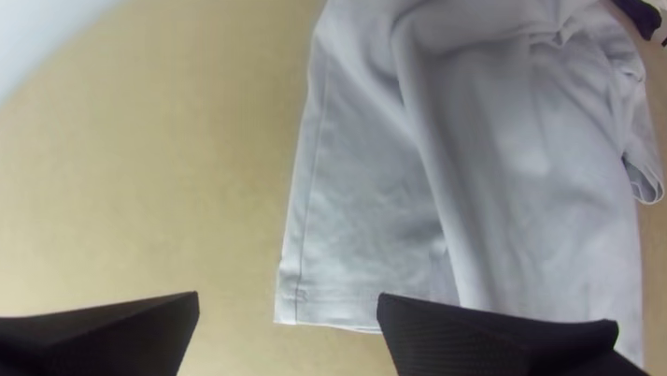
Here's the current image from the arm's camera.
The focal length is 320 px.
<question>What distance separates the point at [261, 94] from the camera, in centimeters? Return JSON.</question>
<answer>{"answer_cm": 20.9}</answer>
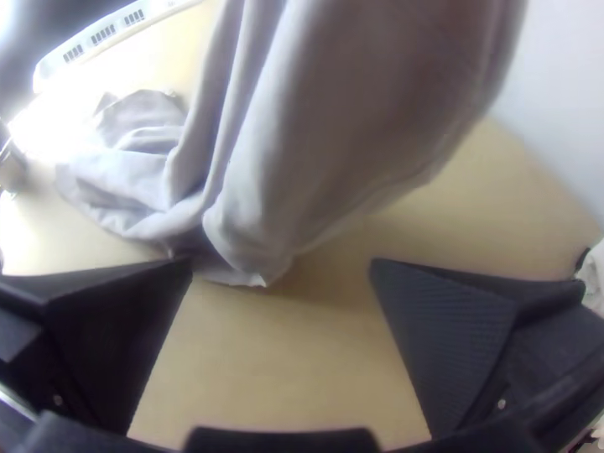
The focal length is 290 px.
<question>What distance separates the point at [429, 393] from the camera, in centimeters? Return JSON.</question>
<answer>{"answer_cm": 7.3}</answer>
